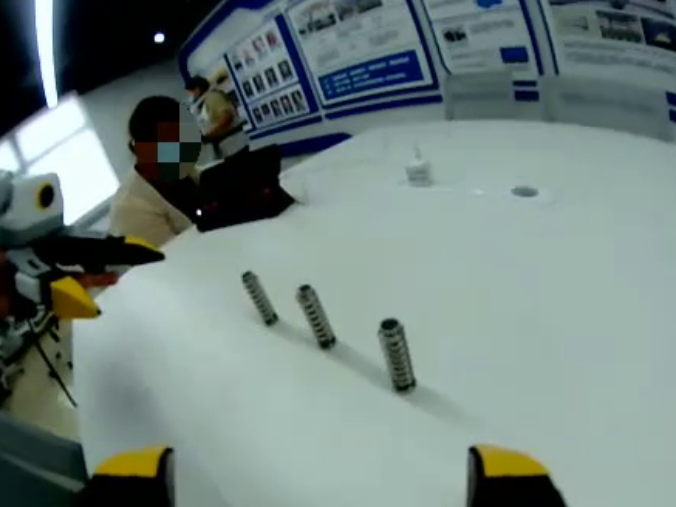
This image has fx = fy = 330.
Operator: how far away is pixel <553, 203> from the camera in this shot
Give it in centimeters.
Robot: About 35.3 cm from the camera.
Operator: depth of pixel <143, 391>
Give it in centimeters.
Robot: The depth is 26.7 cm.
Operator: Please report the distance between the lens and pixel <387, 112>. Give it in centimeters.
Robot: Roughly 238.4 cm from the viewpoint.
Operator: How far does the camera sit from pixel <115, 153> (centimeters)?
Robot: The camera is 343.0 cm from pixel <115, 153>.
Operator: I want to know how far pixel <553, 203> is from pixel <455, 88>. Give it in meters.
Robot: Roughly 1.703 m in a straight line.
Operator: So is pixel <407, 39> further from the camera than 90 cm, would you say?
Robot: Yes
